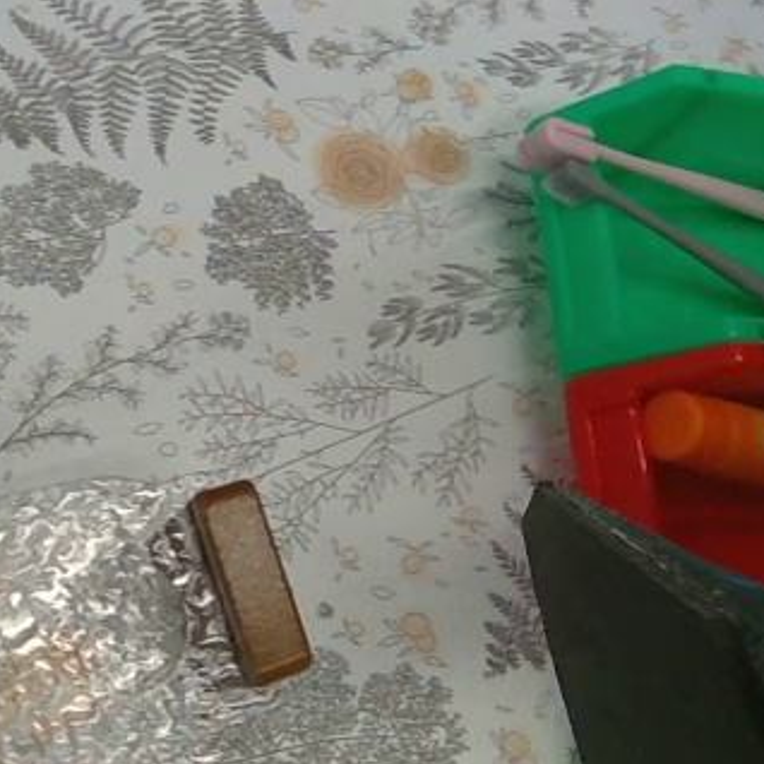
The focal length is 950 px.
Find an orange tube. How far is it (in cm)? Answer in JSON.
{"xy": [709, 436], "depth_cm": 35.7}
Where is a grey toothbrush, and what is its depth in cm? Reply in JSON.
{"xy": [573, 183], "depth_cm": 39.0}
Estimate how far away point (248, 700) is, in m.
0.347
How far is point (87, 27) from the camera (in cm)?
41.5
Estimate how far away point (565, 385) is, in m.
0.389
